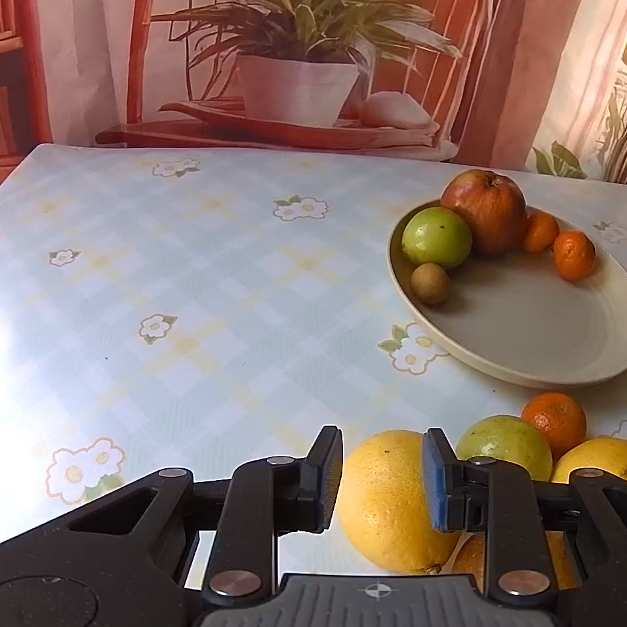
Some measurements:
Q: Would a line sliding down from the top of the photo reach the lemon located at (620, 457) before the red apple?
A: no
Q: Does hugging the right side of the frame give more or less clearance from the lemon than hugging the left side?
A: less
Q: If you average the pixel positions of the red apple and the lemon, is the result to the right or left of the red apple?
A: right
Q: Of the lemon and the red apple, is the lemon the one that isn't nearer the camera?
A: no
